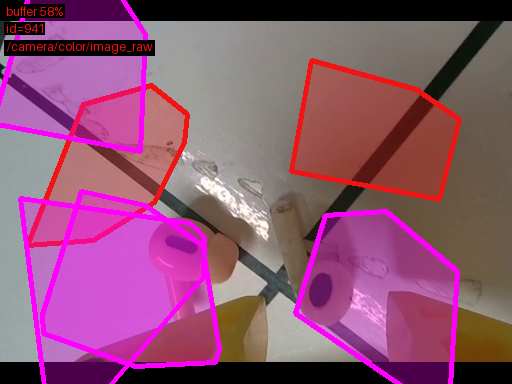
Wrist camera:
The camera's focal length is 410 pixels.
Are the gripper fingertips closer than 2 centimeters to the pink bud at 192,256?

No

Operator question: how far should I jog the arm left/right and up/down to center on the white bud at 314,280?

0.2 centimeters left, 0.6 centimeters up

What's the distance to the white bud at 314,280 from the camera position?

9.5 centimeters

